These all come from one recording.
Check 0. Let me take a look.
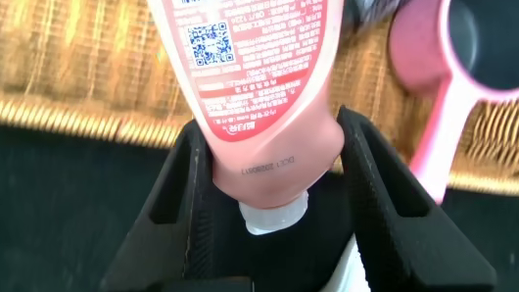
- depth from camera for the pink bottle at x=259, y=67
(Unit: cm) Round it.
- 8 centimeters
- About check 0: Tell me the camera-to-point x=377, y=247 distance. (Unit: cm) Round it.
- 9 centimeters
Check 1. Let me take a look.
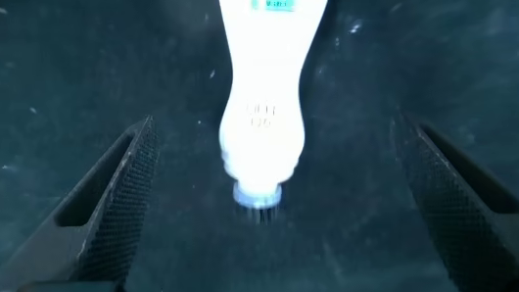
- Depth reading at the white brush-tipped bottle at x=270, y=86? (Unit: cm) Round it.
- 14 centimeters
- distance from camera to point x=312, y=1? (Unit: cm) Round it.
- 13 centimeters
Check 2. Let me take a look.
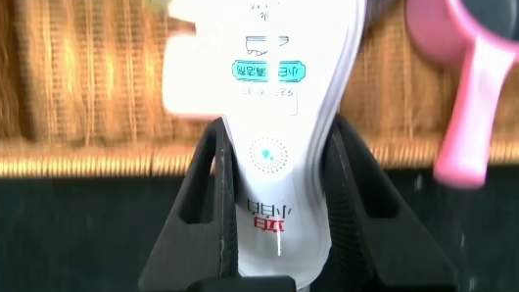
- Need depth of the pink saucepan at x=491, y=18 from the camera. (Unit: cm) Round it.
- 22 centimeters
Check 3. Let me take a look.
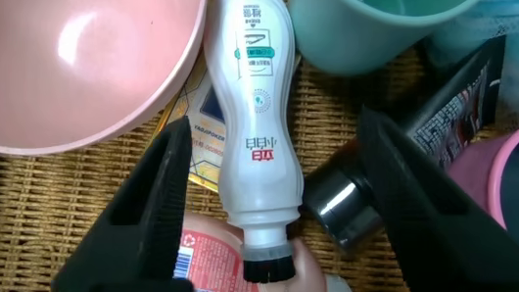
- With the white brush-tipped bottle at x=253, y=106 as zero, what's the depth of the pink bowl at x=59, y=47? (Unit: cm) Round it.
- 3 centimeters
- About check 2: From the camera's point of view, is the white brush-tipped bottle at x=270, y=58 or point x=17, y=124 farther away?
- point x=17, y=124
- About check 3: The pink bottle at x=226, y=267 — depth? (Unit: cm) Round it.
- 17 centimeters
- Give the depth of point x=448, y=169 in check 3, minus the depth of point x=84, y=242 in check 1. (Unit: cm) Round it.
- 11 centimeters
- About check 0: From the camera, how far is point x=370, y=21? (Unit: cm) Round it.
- 19 centimeters
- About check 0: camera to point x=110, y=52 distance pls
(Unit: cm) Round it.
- 19 centimeters
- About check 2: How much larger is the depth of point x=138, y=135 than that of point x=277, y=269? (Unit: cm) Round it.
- 11 centimeters
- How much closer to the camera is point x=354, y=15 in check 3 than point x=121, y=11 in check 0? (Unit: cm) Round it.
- 7 centimeters
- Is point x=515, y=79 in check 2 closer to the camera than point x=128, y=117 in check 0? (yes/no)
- no
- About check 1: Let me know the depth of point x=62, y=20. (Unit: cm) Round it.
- 15 centimeters
